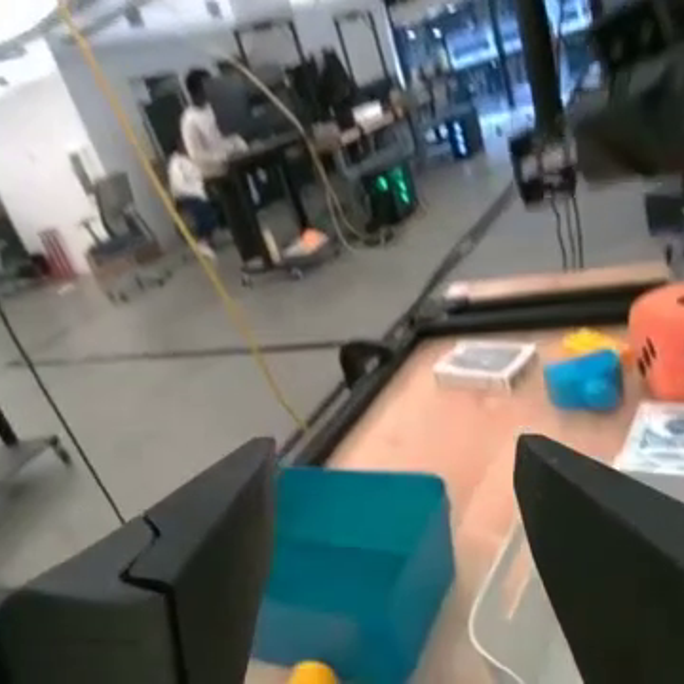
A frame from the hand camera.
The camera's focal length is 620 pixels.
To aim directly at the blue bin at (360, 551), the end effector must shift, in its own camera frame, down.
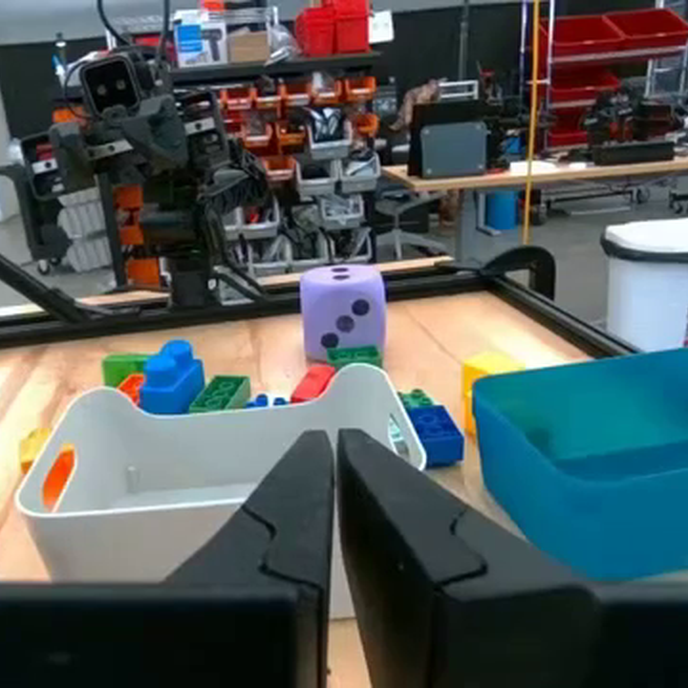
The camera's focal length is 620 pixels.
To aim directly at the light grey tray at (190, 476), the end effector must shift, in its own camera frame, down.
